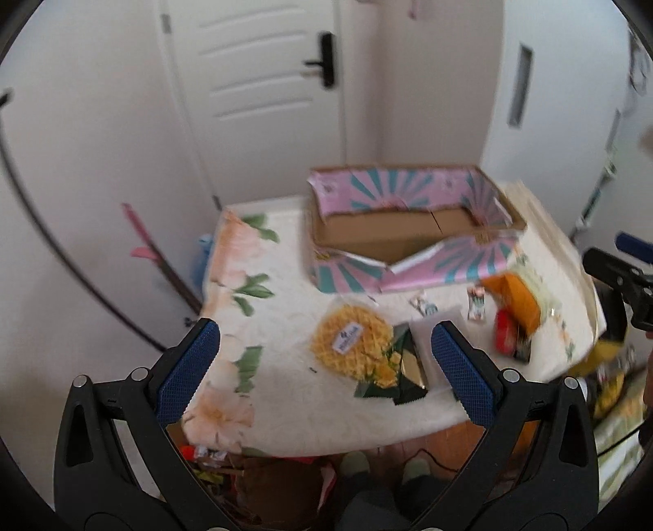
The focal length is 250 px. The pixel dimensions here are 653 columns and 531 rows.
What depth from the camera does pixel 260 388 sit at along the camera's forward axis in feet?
0.856

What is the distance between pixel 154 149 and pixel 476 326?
46.40 inches

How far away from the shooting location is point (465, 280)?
34.4 centimetres

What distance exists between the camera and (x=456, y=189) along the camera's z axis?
1.392ft

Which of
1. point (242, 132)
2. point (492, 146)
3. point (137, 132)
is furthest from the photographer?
point (242, 132)

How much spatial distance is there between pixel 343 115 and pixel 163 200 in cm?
91.8

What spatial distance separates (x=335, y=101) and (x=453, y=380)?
1210 millimetres

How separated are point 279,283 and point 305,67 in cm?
100.7

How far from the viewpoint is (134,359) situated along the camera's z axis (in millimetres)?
574

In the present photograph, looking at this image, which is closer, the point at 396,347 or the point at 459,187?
the point at 396,347

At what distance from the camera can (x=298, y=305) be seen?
342 mm

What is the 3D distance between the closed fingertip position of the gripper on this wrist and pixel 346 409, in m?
0.183

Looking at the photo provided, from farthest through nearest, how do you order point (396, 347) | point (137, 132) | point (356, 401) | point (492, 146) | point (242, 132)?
1. point (242, 132)
2. point (137, 132)
3. point (492, 146)
4. point (396, 347)
5. point (356, 401)

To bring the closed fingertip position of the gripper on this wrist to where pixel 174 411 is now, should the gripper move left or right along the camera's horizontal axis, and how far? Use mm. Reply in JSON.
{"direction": "left", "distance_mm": 51}

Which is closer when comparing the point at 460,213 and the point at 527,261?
the point at 527,261

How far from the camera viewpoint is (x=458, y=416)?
0.214 metres

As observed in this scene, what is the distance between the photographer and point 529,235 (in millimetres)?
404

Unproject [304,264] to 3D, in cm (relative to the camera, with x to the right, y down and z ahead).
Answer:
(-3.6, 2.4, 39.2)

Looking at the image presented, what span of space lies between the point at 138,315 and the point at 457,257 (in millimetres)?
925

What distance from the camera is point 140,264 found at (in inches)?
28.24

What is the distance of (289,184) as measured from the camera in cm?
135.3

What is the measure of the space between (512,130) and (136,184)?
1160 mm

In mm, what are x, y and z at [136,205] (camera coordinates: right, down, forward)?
(-695, -160, 709)

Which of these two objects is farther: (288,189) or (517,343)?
(288,189)

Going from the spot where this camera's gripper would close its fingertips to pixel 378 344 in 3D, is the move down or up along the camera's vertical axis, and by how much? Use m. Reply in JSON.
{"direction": "down", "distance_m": 0.071}

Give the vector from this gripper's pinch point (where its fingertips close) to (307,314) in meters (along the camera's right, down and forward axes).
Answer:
(-0.026, 0.053, 0.201)

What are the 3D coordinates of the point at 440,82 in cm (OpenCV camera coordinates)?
(30.9, -45.2, 51.9)
